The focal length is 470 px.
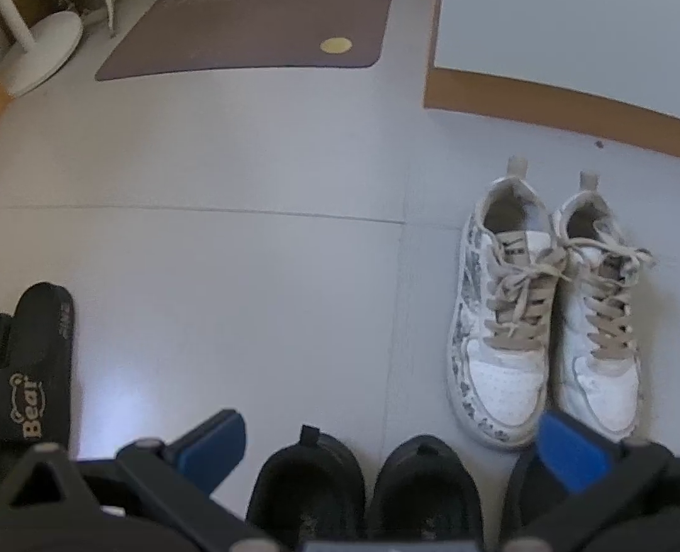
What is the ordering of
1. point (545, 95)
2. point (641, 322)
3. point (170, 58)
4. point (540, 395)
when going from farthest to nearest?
point (170, 58), point (545, 95), point (641, 322), point (540, 395)

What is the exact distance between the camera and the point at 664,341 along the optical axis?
469 millimetres

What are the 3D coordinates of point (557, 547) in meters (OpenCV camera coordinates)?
(0.031, 0.040, 0.054)

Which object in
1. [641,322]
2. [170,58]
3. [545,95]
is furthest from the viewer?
[170,58]

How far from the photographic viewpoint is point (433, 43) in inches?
22.23

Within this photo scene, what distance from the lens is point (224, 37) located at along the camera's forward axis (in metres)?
0.815

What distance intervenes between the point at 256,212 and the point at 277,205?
0.028 metres

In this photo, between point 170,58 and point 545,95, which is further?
point 170,58

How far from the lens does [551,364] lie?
0.454 meters

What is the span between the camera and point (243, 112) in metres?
0.692

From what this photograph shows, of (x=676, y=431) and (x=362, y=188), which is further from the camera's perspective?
(x=362, y=188)

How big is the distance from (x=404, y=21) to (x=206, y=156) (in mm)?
478

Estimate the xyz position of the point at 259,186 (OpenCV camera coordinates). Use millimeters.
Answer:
(-110, -121, 612)

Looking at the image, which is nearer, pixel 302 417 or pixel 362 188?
pixel 302 417

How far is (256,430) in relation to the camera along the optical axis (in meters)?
0.454

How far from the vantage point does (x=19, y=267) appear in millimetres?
587

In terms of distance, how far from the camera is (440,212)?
0.572 meters

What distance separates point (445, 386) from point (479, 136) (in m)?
0.376

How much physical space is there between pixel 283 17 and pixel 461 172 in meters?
0.530

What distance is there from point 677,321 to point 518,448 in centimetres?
28.7

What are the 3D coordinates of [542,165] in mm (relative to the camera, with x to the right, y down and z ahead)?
(287, -162, 608)

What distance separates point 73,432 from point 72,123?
22.73 inches

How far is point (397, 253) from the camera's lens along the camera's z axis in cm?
54.7
